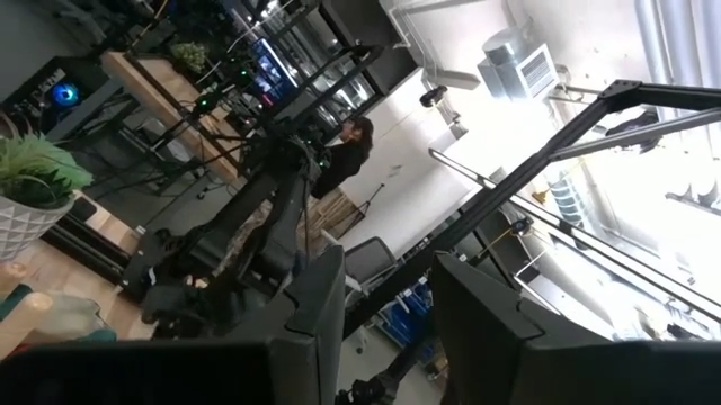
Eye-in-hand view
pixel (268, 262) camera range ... 20.7 inches.
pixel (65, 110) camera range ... 82.8 inches.
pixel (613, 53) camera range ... 103.6 inches.
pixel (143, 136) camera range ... 121.9 inches.
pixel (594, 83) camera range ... 118.0 inches.
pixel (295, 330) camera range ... 2.4 inches.
